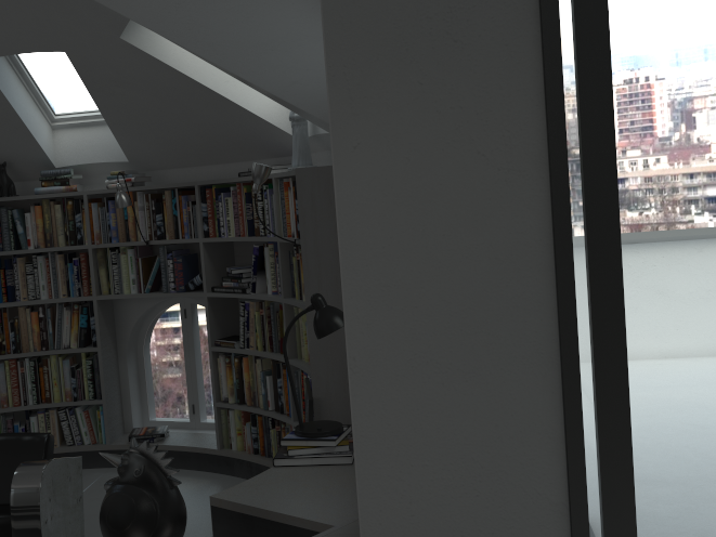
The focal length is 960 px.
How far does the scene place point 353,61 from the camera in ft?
7.76

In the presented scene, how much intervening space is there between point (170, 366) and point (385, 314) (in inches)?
1020

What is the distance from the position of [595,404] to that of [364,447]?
583 mm

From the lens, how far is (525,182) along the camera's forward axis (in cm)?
236

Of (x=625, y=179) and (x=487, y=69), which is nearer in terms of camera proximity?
(x=487, y=69)

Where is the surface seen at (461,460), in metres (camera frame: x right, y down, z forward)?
(0.26, 0.48, 2.43)

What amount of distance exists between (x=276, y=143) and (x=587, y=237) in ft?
13.3

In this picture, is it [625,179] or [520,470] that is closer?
[520,470]

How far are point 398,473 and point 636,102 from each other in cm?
1684

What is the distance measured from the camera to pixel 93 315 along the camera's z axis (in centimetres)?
696

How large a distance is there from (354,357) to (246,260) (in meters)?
4.39

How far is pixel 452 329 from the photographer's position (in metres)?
2.41

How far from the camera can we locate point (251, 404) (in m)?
6.46

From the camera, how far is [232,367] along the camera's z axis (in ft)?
21.5

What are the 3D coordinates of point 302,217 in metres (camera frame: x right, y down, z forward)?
(-0.29, -0.27, 4.95)

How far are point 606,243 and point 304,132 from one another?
11.3ft

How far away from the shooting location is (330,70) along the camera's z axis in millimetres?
2371

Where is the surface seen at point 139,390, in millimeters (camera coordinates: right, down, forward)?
(-1713, 955, 7434)

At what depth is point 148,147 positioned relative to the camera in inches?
268

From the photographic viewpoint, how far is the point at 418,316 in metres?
2.41

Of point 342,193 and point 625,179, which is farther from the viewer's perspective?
point 625,179

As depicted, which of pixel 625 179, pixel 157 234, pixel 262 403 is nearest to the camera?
pixel 262 403

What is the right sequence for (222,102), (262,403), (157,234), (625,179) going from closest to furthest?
(222,102)
(262,403)
(157,234)
(625,179)
